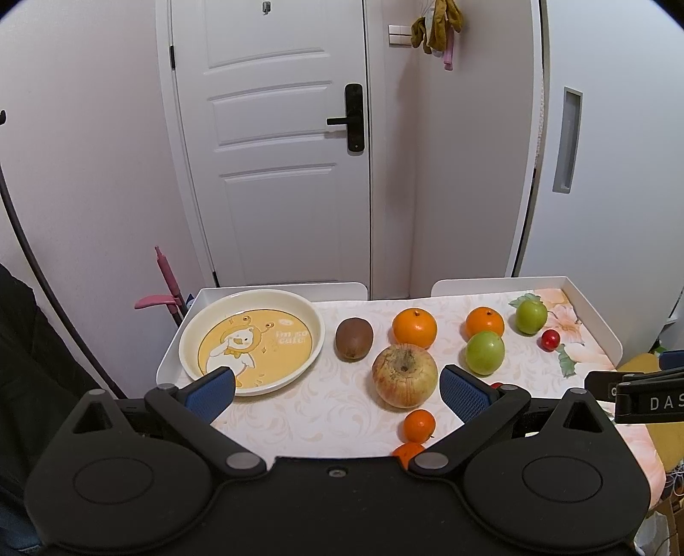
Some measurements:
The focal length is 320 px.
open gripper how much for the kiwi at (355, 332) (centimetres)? Somewhere near 5 centimetres.
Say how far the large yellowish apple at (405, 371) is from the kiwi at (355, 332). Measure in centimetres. 11 centimetres or so.
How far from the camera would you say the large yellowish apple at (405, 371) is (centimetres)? It's about 33 centimetres away.
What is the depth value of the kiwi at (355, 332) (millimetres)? Looks like 417 millimetres.
